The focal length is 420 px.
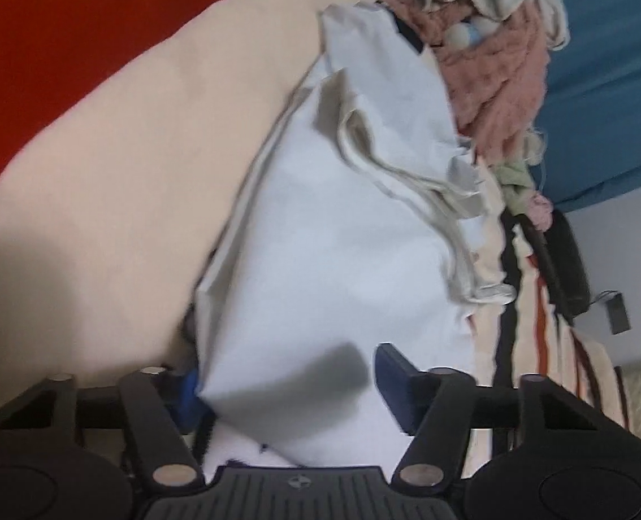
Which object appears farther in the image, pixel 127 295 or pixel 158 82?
pixel 158 82

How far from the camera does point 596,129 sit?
1.56m

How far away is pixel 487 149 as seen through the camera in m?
1.12

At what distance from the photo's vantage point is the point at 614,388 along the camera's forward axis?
1011 mm

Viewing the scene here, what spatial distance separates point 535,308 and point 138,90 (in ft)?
2.42

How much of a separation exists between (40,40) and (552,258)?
1934mm

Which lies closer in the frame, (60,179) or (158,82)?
(60,179)

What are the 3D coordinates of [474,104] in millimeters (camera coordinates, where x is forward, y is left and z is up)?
(985, -399, 396)

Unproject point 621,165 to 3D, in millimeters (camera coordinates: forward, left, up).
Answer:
(1663, -1495, 457)

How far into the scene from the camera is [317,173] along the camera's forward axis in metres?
0.22

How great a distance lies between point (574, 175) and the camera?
1.78m

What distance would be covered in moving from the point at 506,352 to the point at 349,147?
0.41 meters

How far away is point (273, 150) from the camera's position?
0.655 ft

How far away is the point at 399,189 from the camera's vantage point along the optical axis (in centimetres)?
26.6

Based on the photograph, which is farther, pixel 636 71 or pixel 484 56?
pixel 636 71

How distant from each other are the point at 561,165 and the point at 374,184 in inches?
75.48

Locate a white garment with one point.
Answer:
(342, 254)

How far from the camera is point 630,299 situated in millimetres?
1457
